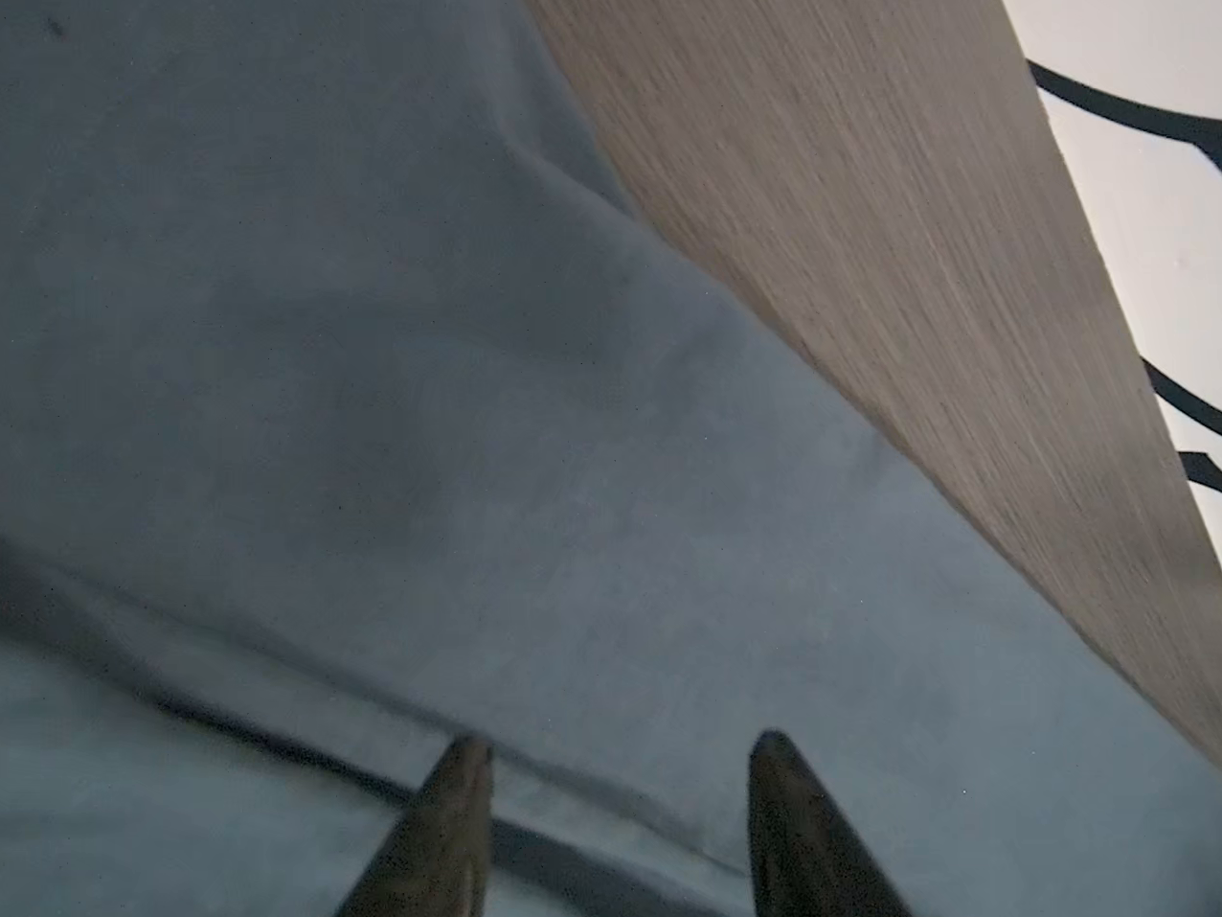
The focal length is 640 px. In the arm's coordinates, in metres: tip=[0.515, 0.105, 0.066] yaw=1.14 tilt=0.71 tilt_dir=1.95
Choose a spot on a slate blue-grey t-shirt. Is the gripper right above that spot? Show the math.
Slate blue-grey t-shirt: pixel (268, 358)
Going straight down, the gripper lands at: (492, 680)
Error right in the image ≈ -0.042 m
Error up in the image ≈ 0.060 m
Image right, in the arm's axes = (cos(yaw), sin(yaw)) = (cos(1.14), sin(1.14)) = (0.418, 0.909)
Image up, in the arm's axes = (-sin(yaw), cos(yaw)) = (-0.909, 0.418)
Move = error right × image right + error up × image up = -0.042 × (0.418, 0.909) + 0.060 × (-0.909, 0.418) = (-0.072, -0.013) m
New position = tip + move = (0.515, 0.105) + (-0.072, -0.013) = (0.443, 0.092) m
Distance to move = √((-0.072)² + (-0.013)²) = 0.073 m
Lined up (within 0.02 m)? 0.073 ≥ 0.02, so no
